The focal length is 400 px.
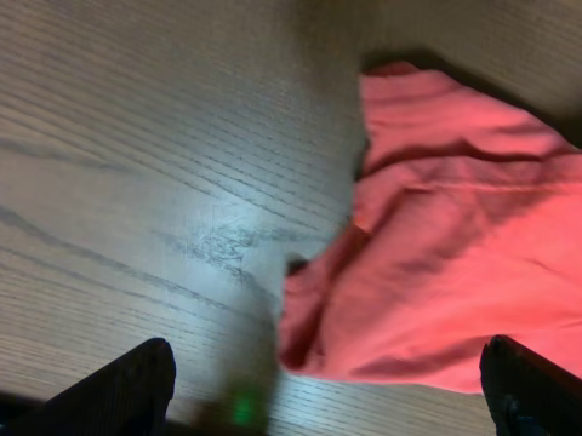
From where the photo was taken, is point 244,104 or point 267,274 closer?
point 244,104

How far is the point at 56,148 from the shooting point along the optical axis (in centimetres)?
25.7

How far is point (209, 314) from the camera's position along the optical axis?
0.290m

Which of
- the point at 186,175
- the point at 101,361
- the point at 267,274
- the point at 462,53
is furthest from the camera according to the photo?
the point at 101,361

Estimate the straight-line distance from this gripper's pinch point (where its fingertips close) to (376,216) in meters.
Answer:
0.173

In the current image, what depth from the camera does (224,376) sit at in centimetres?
30.7

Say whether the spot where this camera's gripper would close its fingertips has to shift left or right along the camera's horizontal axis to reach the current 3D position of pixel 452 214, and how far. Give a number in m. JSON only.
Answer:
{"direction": "right", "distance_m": 0.096}

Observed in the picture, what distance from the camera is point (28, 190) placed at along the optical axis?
0.266 meters

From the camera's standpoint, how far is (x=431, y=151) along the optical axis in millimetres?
243

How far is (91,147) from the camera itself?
0.838 feet

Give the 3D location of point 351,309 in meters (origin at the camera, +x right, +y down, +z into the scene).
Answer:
(0.041, 0.062, 0.266)

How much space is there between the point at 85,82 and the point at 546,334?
1.150 feet

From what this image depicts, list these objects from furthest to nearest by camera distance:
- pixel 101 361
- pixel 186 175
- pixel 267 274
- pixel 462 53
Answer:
pixel 101 361
pixel 267 274
pixel 186 175
pixel 462 53

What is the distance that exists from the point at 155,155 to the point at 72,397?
8.11 inches

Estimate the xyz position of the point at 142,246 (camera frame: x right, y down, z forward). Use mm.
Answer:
(-99, 19, 275)

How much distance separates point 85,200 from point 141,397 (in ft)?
0.706

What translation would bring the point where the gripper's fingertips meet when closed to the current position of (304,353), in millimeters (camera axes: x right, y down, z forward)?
(2, 65, 193)

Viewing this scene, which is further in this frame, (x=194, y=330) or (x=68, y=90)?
(x=194, y=330)

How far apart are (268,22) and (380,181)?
11.5 cm

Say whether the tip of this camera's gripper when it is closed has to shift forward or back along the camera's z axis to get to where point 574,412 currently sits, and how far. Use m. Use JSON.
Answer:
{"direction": "back", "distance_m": 0.037}

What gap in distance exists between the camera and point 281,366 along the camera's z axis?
0.302 metres

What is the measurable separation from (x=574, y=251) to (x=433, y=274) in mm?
94

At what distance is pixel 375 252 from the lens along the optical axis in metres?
0.257

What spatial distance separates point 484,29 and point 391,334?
202mm

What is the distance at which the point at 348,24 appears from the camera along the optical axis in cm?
22.6

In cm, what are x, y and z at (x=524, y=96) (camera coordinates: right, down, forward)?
(14.6, -7.6, 23.2)

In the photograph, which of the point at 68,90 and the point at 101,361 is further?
the point at 101,361
